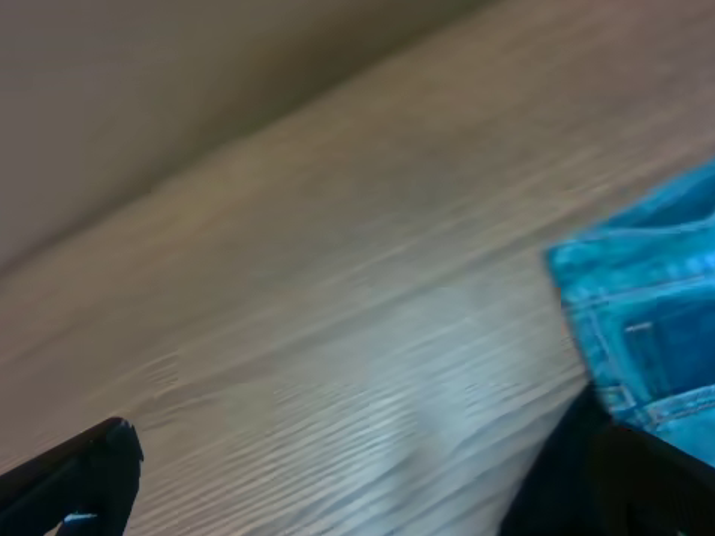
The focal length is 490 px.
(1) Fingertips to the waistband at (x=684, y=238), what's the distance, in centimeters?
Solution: 25.4
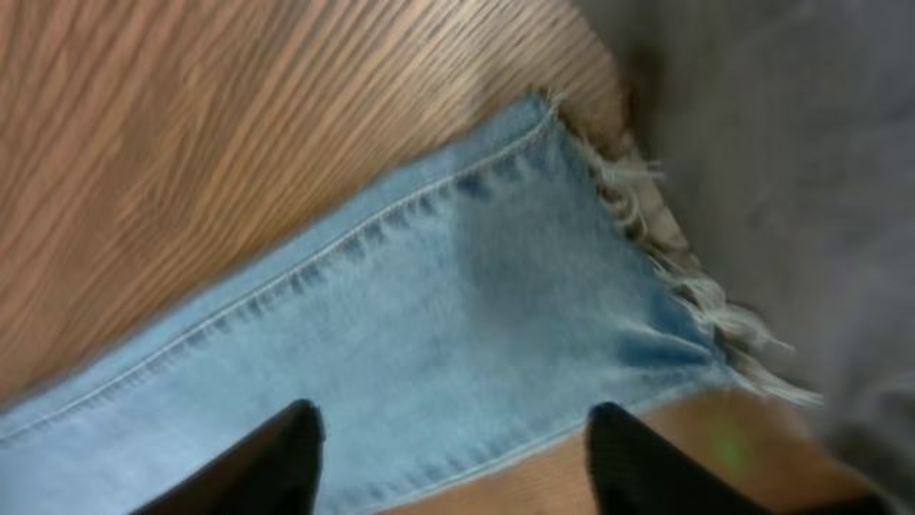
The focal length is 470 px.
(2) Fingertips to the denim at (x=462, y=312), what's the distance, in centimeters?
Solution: 9.4
